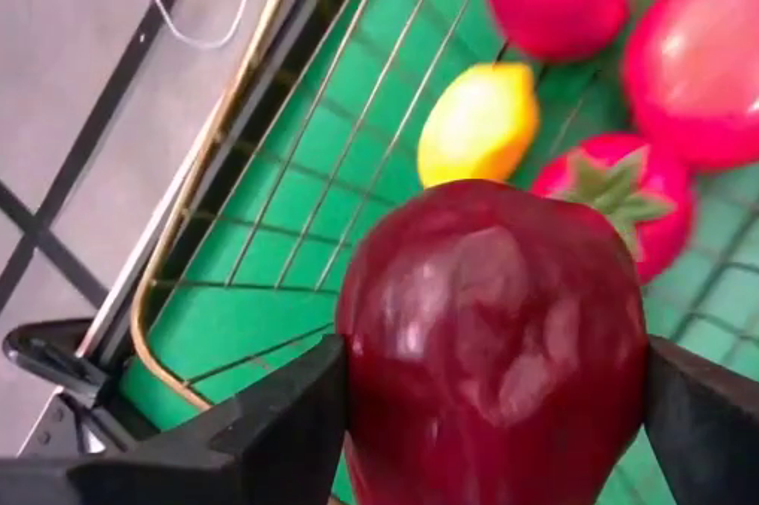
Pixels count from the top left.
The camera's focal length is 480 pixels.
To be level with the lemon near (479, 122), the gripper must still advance 128 millimetres.
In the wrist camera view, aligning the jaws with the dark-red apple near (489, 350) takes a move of 3 millimetres left and 14 millimetres up.
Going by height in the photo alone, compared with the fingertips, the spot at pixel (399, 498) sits lower.
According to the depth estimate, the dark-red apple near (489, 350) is 83 millimetres from the camera.
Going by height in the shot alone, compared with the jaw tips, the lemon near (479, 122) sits higher.
